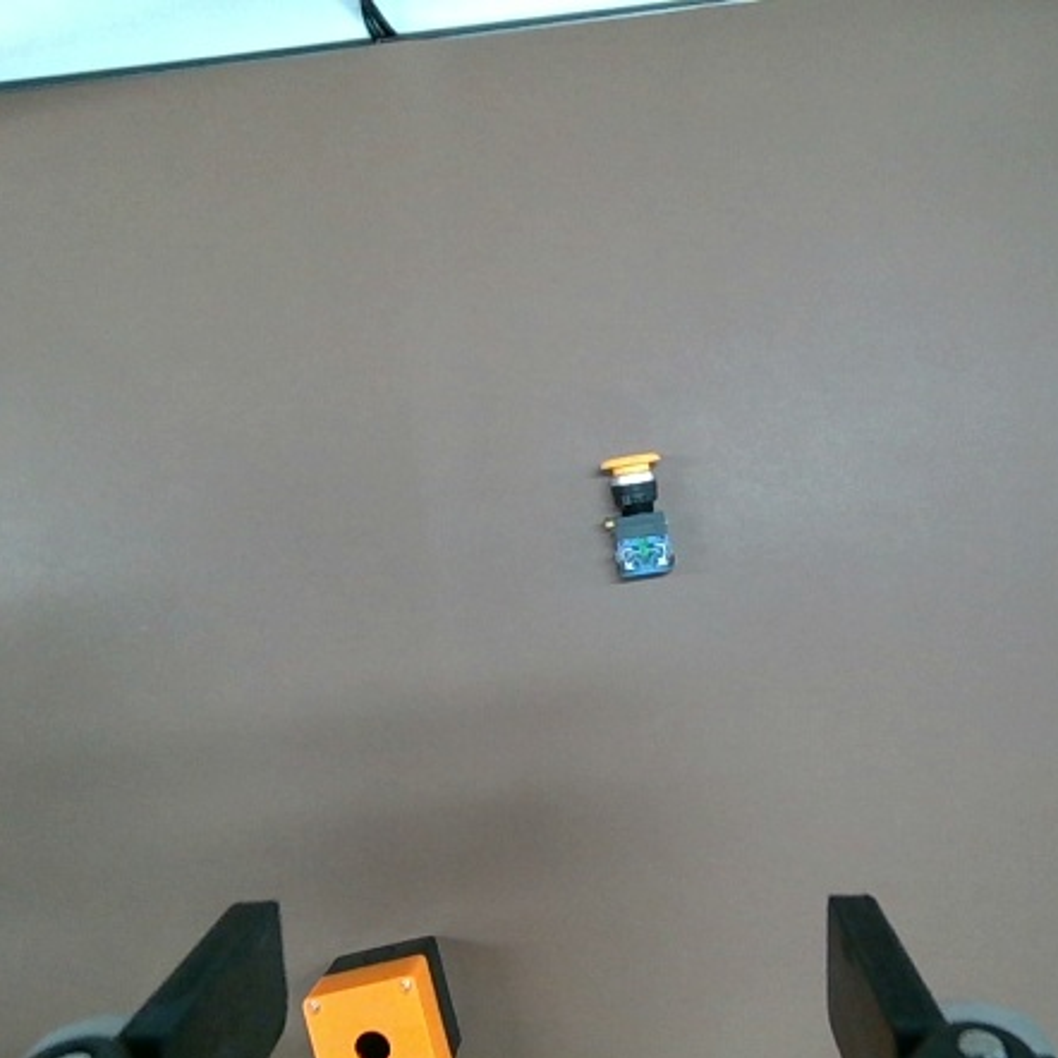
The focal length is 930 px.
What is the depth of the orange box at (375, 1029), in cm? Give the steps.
Real size ≈ 8.7 cm
Opposite edges: (313, 1044), (453, 1012)
Size in the image = sqrt((453 - 313)^2 + (1044 - 1012)^2) = 144 px
Depth = focal length * real size / size in the image = 930 * 8.7 / 144 = 56.2 cm
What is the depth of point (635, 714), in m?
0.615
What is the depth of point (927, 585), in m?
0.608
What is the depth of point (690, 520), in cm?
61.1
